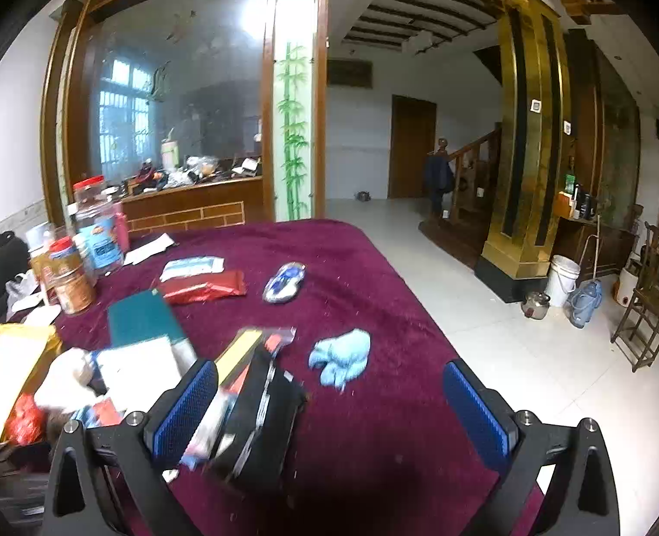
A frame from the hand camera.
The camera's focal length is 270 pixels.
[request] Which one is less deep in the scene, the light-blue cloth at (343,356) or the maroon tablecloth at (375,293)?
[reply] The light-blue cloth.
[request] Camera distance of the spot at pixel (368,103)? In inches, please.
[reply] ~158.7 inches.
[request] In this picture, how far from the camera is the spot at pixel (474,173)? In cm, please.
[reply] ~281.6 centimeters.
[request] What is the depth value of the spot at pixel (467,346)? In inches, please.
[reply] ~51.3 inches.
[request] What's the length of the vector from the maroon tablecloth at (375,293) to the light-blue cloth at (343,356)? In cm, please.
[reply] ~18.4 centimeters.
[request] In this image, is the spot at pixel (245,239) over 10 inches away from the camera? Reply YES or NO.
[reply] YES.
